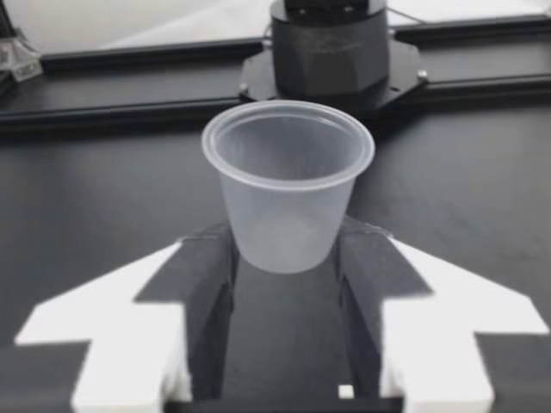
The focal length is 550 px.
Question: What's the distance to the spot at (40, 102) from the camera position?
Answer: 68.1 cm.

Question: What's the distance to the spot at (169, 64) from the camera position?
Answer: 73.4 cm.

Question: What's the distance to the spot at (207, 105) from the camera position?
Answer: 59.7 cm.

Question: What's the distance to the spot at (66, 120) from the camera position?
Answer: 61.5 cm.

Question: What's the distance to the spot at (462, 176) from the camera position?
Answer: 46.8 cm.

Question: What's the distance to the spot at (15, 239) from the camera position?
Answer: 46.5 cm.

